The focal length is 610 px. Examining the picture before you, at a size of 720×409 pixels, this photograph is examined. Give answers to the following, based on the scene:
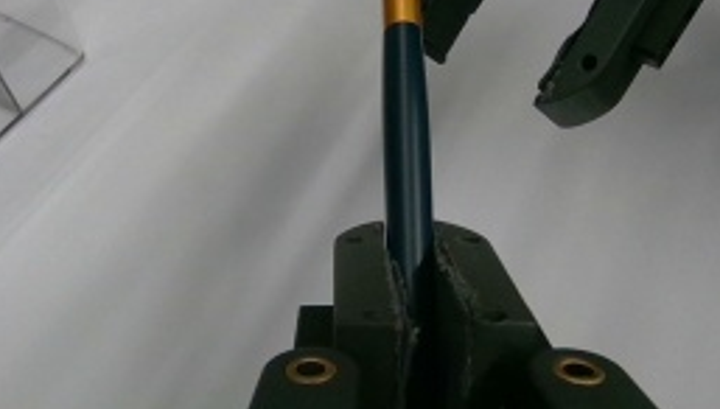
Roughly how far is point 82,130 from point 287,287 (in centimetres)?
11.3

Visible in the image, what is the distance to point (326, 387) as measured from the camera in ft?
0.217

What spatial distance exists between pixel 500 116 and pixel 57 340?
20.2 centimetres

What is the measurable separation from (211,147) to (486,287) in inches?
7.66

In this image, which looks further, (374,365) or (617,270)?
(617,270)

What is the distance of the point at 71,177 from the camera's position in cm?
24.4

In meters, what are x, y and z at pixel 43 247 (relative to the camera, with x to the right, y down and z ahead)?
(-0.119, 0.016, 0.226)

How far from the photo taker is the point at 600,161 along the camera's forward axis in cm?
26.9

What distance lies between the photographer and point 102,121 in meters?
0.259

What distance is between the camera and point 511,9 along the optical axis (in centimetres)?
31.6

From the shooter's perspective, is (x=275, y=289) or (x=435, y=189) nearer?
(x=275, y=289)

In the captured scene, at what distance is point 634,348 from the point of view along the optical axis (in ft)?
0.734

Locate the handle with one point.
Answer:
[404,127]

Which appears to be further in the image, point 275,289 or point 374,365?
point 275,289

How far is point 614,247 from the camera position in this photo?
0.246 metres

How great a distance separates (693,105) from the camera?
0.955 feet

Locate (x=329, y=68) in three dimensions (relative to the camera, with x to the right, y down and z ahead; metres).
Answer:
(-0.014, -0.063, 0.285)
